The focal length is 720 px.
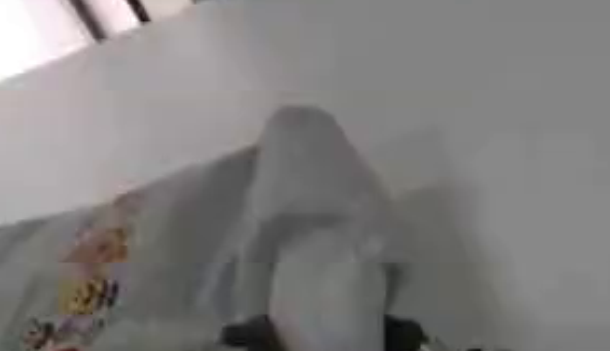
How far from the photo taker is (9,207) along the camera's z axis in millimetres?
437

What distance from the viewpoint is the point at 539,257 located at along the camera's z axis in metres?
0.217

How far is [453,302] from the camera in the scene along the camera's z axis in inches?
8.63

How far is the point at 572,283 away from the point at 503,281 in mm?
21

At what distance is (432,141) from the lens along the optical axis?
286mm

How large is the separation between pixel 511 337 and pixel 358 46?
0.215 m

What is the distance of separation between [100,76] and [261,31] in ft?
0.504

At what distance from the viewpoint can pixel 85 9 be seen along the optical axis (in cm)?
229.0

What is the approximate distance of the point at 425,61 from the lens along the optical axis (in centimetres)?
33.6

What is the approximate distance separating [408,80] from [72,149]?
23.8 cm

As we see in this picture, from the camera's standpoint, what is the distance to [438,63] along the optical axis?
0.329 m

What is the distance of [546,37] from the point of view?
0.995 ft

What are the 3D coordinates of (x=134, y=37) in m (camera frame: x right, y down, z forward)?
(-0.136, -0.110, 0.574)

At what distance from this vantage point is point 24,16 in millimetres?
2417

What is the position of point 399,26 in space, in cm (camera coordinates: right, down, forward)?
(4.9, -7.7, 37.4)

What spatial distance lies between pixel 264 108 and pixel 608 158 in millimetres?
190

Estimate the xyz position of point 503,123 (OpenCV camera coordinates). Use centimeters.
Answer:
(7.6, -2.0, 27.3)
